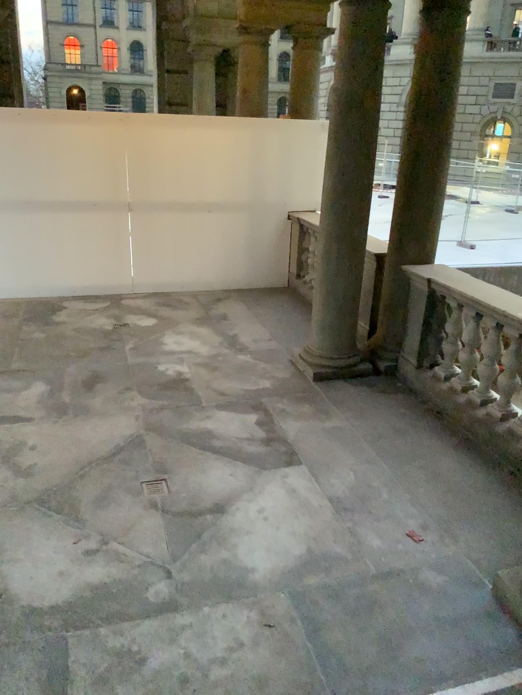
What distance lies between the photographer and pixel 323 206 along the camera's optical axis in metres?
4.66

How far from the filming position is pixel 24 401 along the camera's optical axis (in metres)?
4.42

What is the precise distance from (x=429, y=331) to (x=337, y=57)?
89.1 inches

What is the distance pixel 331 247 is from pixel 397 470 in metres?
1.90

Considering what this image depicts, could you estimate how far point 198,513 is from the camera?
3.28 m

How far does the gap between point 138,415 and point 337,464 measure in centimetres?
152

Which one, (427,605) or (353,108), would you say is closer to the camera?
(427,605)

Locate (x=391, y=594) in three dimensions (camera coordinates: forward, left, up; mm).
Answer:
(2756, -629, -1219)

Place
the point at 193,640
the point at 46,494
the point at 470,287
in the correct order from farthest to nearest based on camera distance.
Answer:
the point at 470,287 > the point at 46,494 > the point at 193,640

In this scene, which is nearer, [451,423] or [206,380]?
[451,423]

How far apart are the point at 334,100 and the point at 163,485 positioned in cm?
306

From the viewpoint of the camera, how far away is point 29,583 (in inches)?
107

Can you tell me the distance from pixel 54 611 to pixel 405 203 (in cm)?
399

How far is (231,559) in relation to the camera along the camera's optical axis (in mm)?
2939

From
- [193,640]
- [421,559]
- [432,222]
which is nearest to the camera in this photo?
[193,640]

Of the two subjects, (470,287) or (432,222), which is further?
(432,222)

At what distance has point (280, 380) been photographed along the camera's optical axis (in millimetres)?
4941

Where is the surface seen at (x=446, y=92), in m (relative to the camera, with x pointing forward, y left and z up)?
(4.47, -1.44, 1.92)

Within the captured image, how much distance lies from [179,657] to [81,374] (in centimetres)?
294

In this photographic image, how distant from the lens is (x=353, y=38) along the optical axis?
4.19m

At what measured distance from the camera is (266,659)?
2389mm

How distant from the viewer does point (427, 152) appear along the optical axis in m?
4.71

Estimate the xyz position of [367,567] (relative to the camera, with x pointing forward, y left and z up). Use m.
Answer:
(2.91, -0.54, -1.15)
